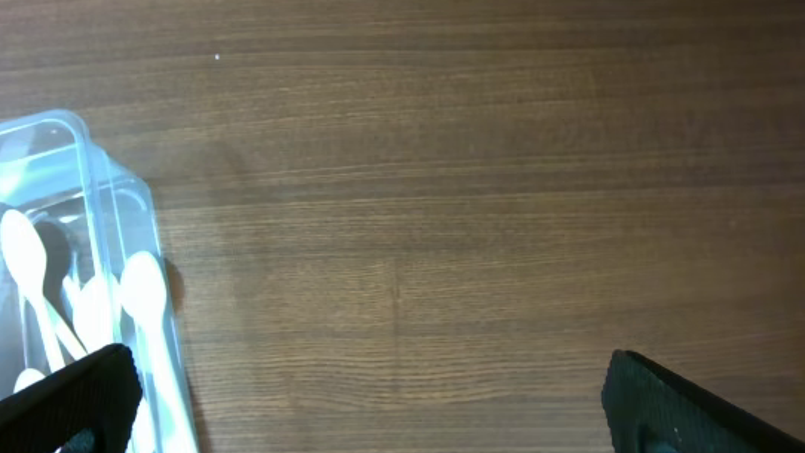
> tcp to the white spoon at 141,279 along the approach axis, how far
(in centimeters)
21.3cm.
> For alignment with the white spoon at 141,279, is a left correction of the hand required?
Yes.
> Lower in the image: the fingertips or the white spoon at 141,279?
The fingertips.
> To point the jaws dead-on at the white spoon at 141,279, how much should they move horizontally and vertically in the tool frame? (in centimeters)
16.4cm to the left / 12.6cm down.
